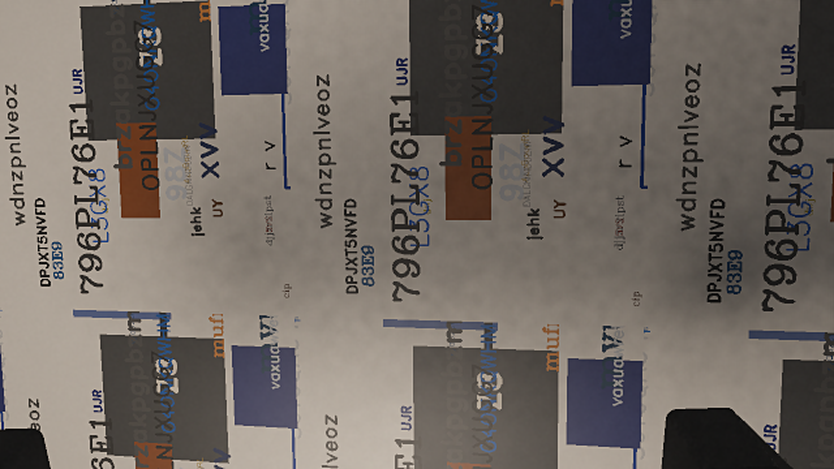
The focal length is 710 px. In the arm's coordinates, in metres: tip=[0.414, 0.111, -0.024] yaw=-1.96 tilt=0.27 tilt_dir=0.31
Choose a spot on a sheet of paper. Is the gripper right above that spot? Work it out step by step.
Sheet of paper: at (413, 229)
Going straight down, the gripper lands at: (406, 371)
Error right in the picture ≈ 0.002 m
Error up in the picture ≈ 0.029 m
Picture right, in the arm's axes = (cos(yaw), sin(yaw)) = (cos(-1.96), sin(-1.96)) = (-0.379, -0.925)
Picture up, in the arm's axes = (-sin(yaw), cos(yaw)) = (0.925, -0.379)
Move = error right × picture right + error up × picture up = 0.002 × (-0.379, -0.925) + 0.029 × (0.925, -0.379) = (0.026, -0.013) m
Target = tip + move = (0.414, 0.111) + (0.026, -0.013) = (0.440, 0.098) m
Length of the move = √(0.026² + (-0.013)²) = 0.029 m
Lined up (within 0.02 m)? 0.029 ≥ 0.02, so no
